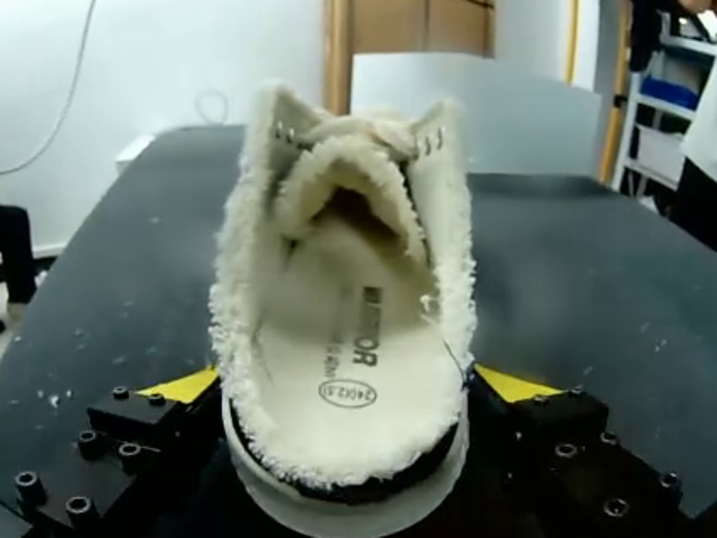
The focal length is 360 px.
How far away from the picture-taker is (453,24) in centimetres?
129.2

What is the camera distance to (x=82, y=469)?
4.8 cm

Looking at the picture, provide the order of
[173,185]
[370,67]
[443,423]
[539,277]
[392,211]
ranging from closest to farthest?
1. [443,423]
2. [392,211]
3. [539,277]
4. [173,185]
5. [370,67]

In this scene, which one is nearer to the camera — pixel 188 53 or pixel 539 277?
pixel 539 277

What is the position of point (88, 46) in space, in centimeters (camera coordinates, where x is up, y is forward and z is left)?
(91.8, 96.8, 114.4)

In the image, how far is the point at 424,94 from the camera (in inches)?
16.53

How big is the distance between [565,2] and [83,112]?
2.596 metres

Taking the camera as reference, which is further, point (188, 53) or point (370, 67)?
point (188, 53)

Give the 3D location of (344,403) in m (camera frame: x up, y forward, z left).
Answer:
(-0.040, 0.103, 0.004)

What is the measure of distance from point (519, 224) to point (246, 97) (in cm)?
139.7

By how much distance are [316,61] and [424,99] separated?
1162mm

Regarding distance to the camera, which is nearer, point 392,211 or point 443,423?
point 443,423

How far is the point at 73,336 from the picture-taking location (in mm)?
133

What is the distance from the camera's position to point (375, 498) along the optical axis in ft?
0.234

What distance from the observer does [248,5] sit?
1131 millimetres

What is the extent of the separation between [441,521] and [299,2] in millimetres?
1633

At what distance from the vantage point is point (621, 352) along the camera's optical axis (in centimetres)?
15.3

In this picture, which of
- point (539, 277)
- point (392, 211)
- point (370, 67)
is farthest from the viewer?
point (370, 67)

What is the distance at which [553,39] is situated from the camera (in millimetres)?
1536

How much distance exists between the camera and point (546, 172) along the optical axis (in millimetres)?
458

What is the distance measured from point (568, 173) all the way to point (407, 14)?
1.183 metres

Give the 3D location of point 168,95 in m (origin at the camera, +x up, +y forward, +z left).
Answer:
(0.718, 1.227, 0.801)

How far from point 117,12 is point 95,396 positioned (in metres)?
1.644
